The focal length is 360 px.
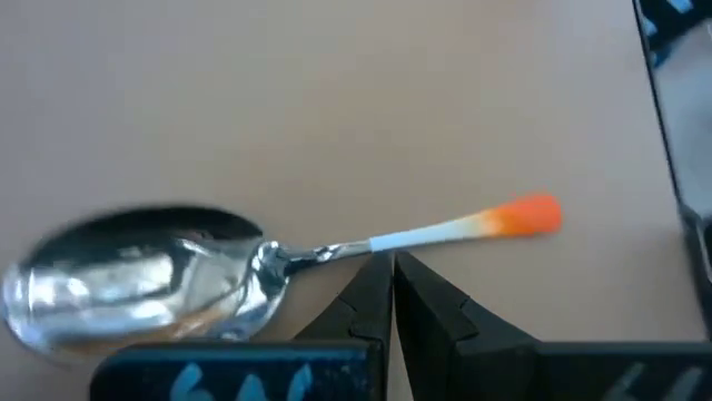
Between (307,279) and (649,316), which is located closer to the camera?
(307,279)

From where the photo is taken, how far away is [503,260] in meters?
0.140

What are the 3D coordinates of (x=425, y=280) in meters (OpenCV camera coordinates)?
(0.015, 0.017, 0.082)

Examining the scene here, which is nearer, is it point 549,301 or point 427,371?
point 427,371

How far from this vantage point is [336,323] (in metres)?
0.062

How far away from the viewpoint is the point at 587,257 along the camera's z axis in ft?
0.536

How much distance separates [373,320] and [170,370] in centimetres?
3.6

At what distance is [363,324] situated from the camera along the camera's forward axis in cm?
6.1

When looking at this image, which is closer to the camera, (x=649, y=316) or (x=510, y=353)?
(x=510, y=353)

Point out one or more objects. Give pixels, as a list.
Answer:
- spoon [267,262]

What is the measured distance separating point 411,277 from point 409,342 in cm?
1.4

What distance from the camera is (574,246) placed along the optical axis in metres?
0.161

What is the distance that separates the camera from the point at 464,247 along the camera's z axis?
134mm

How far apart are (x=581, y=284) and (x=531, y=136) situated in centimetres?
7.0

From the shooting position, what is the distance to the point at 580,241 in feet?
0.540

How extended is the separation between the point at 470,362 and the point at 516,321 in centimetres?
9.5

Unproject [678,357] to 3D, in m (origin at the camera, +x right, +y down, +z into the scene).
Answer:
(0.031, 0.015, 0.034)

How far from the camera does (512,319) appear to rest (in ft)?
0.436
